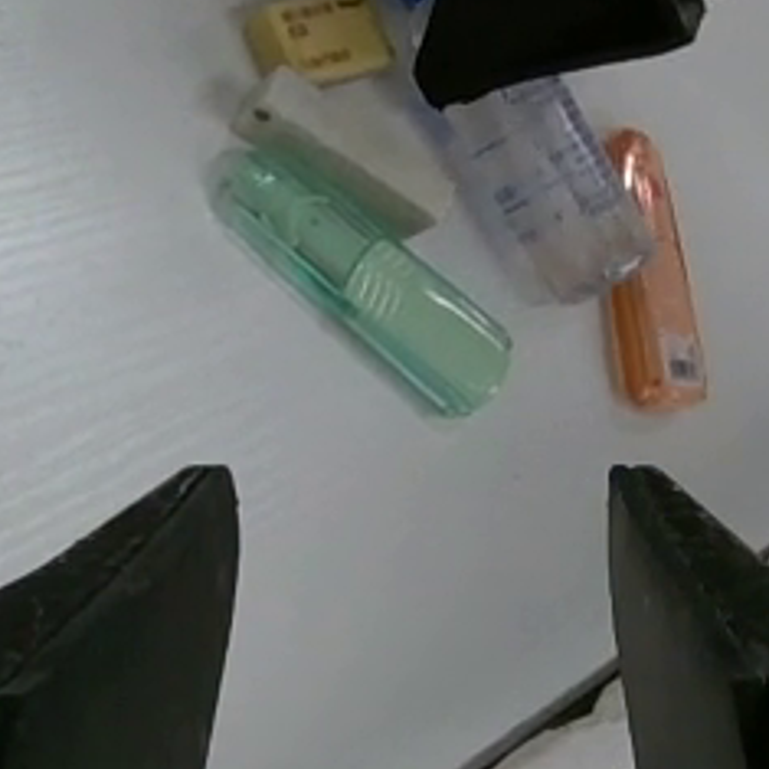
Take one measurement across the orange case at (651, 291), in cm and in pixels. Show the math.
True size: about 8.4 cm
Edge pixels: (631, 131), (666, 410)
Size in the image = sqrt((666 - 631)^2 + (410 - 131)^2) = 281 px
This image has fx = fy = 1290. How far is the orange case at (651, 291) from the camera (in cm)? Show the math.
Depth = focal length * true size / size in the image = 1290 * 8.4 / 281 = 38.6 cm
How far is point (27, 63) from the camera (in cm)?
28.5
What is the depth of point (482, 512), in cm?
33.1
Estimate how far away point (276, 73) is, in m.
0.302
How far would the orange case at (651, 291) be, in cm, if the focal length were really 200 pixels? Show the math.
Depth = focal length * true size / size in the image = 200 * 8.4 / 281 = 6.0 cm
